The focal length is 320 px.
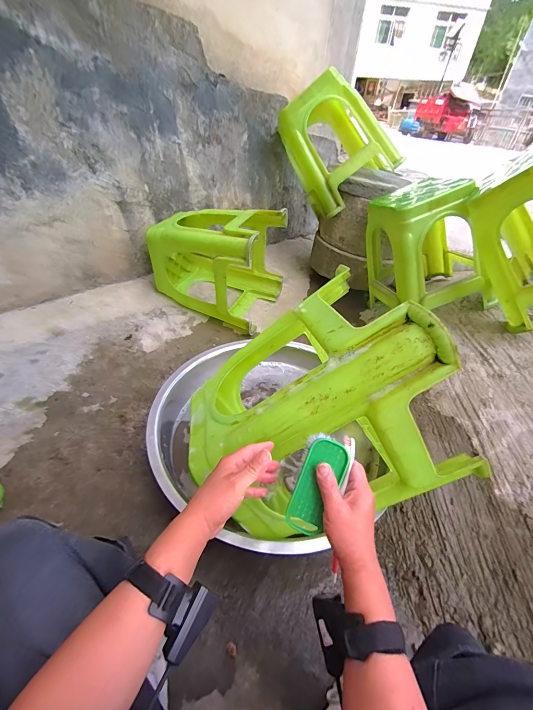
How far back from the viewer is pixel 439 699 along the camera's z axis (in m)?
0.342

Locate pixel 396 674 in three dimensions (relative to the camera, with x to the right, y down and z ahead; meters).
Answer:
(0.119, 0.291, 0.293)

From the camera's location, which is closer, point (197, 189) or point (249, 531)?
point (249, 531)

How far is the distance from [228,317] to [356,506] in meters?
1.013

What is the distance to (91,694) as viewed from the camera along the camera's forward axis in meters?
0.263

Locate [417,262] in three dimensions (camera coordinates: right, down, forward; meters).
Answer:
(0.553, -0.339, 1.180)

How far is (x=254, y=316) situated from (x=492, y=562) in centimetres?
111.0

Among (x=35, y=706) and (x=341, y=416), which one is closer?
(x=35, y=706)

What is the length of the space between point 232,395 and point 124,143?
102.3cm

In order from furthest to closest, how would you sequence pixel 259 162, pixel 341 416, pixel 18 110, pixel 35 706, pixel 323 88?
pixel 259 162 > pixel 323 88 > pixel 18 110 > pixel 341 416 > pixel 35 706

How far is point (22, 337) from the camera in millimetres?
1119

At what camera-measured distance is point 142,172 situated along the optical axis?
1253 millimetres

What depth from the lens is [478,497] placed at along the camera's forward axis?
795 mm

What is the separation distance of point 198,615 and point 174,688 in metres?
0.386

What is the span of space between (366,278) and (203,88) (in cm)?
103.6

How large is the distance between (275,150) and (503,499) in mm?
1744

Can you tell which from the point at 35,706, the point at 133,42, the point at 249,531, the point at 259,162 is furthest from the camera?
the point at 259,162

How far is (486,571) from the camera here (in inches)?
27.51

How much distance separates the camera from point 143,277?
1.457 m

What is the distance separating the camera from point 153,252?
1.272 metres

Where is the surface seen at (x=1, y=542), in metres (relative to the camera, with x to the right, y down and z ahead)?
(-0.271, 0.192, 0.330)

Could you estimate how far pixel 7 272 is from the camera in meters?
1.094
